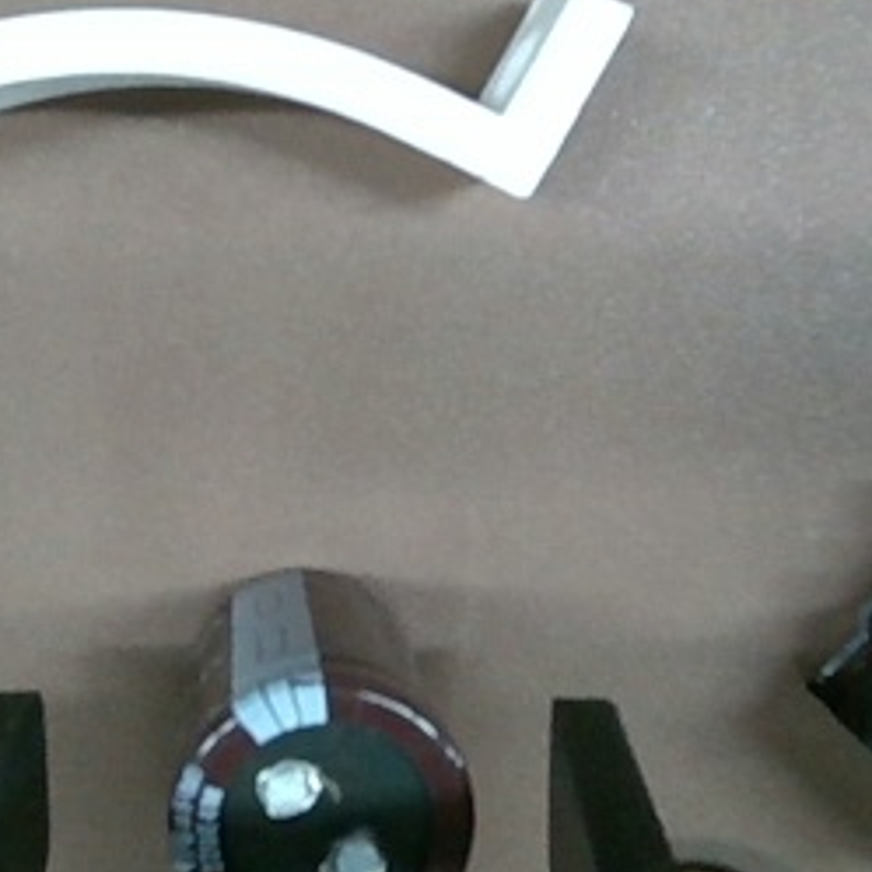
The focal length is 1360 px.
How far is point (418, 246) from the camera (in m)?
0.18
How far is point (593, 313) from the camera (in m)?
0.18
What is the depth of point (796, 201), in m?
0.18
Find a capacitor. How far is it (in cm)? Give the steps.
Location: (323, 810)
Endpoints: (189, 744), (470, 802)
Apparent size = √((470 − 189)² + (802 − 744)²) = 287 px
Physical size ≈ 2.8 cm
Depth = focal length × physical size ÷ apparent size = 1360 × 2.8 ÷ 287 = 13.3 cm
